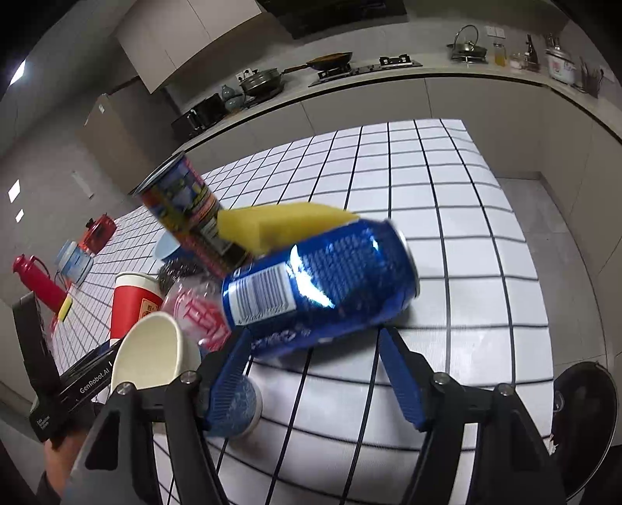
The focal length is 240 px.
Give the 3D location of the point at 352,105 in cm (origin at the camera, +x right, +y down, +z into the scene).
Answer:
(23.7, -99.1, 119.3)

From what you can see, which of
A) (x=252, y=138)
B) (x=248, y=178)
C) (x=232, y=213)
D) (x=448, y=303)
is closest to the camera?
(x=448, y=303)

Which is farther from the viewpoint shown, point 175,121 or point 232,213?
point 175,121

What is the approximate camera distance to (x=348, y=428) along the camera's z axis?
118 mm

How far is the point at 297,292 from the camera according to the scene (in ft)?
0.402

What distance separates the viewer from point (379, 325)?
0.153 meters

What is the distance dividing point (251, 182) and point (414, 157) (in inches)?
10.01

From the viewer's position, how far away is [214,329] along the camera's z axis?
0.160 metres

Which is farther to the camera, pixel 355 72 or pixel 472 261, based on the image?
pixel 355 72

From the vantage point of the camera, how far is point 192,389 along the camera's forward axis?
0.065 m

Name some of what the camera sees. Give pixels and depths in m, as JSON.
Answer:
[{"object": "blue drink can", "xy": [323, 280], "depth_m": 0.122}]

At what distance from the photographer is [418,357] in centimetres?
8.4

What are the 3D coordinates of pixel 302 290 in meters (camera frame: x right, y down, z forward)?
(-0.006, 0.012, 0.123)

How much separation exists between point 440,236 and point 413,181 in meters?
0.086

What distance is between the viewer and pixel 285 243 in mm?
145

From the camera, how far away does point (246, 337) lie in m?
0.109

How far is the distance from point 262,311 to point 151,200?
0.121 meters

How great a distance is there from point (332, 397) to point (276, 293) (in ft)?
0.249
